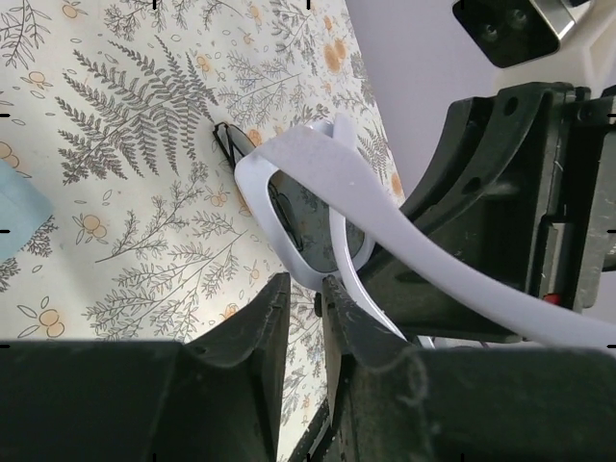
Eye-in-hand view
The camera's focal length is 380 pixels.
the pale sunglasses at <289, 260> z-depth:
15.5 cm
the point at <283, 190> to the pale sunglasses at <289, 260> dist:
24.4 cm
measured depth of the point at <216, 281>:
31.1 cm
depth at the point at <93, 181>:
24.1 cm
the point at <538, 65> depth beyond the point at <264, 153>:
2.8 cm
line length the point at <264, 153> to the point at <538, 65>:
12.6 cm
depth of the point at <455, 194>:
14.8 cm
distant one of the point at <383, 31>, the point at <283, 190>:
the point at <383, 31>
